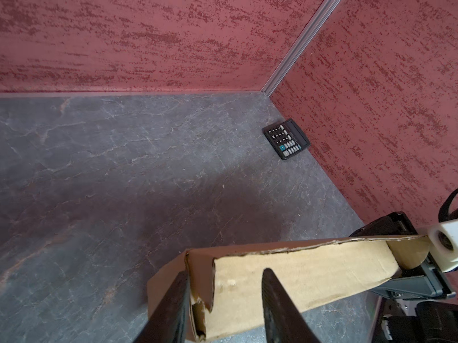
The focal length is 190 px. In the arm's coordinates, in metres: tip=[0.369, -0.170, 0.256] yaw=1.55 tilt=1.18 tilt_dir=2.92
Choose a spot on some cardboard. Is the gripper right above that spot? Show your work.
Cardboard: at (323, 270)
Going straight down, the gripper lands at: (142, 316)
Error right in the image ≈ 0.142 m
Error up in the image ≈ 0.028 m
Image right, in the arm's axes = (cos(yaw), sin(yaw)) = (cos(1.55), sin(1.55)) = (0.021, 1.000)
Image up, in the arm's axes = (-sin(yaw), cos(yaw)) = (-1.000, 0.021)
Move = error right × image right + error up × image up = 0.142 × (0.021, 1.000) + 0.028 × (-1.000, 0.021) = (-0.025, 0.143) m
New position = tip + move = (0.369, -0.170) + (-0.025, 0.143) = (0.344, -0.027) m
Length of the move = √((-0.025)² + 0.143²) = 0.145 m
Lined up (within 0.02 m)? 0.145 ≥ 0.02, so no
